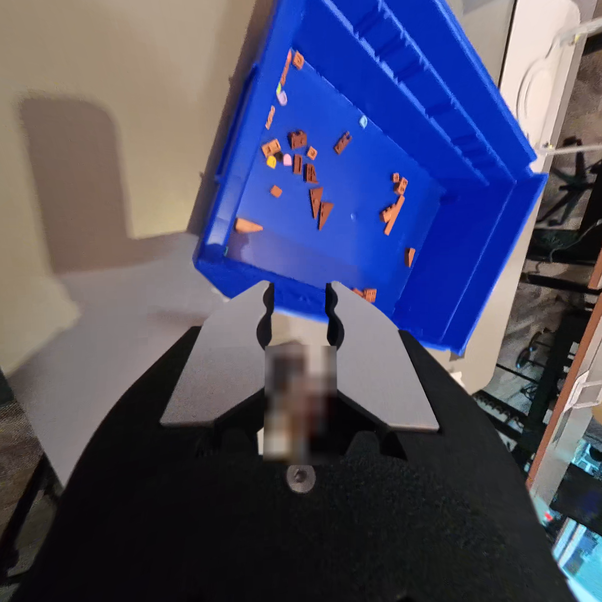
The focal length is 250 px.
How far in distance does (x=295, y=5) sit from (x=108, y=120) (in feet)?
0.476

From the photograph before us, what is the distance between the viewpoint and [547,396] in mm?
1486

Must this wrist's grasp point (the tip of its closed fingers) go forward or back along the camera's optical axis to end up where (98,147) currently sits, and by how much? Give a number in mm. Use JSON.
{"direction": "forward", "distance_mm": 32}

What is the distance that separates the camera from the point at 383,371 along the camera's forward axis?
0.256ft

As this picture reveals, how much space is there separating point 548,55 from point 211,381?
1.928 feet

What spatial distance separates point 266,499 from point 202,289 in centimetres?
21.4

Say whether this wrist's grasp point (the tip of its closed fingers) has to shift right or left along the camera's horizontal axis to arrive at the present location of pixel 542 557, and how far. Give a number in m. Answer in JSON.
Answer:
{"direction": "right", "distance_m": 0.042}

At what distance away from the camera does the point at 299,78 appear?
0.727ft

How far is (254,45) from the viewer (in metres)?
0.200

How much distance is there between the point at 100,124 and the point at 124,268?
0.327 ft

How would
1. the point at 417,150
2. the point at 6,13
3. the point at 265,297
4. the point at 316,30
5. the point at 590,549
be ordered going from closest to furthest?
the point at 265,297
the point at 6,13
the point at 316,30
the point at 417,150
the point at 590,549

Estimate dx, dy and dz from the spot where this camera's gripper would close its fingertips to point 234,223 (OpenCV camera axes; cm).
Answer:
(-6.0, -6.2, 8.5)

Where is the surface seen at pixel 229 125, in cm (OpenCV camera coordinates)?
(-5.9, -14.5, 20.8)

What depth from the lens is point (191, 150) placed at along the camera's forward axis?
0.661ft

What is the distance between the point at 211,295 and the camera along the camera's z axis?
24.3 cm

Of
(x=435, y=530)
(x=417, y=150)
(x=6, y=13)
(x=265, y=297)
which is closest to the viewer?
(x=435, y=530)

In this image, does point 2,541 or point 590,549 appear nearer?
point 2,541

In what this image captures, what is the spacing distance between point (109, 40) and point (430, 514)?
11.06 inches

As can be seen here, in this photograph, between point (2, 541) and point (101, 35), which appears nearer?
point (101, 35)

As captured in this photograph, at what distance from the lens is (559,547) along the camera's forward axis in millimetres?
3703

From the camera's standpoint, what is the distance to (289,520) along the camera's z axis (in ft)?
0.144

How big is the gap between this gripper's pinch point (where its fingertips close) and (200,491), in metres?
0.108

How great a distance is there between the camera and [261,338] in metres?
0.096

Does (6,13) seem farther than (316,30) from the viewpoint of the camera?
No

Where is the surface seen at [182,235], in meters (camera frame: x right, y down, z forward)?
(-0.101, -0.056, 0.216)

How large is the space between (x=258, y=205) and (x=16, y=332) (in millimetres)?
209

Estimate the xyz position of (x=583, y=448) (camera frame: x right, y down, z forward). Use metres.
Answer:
(4.067, 2.123, 3.642)
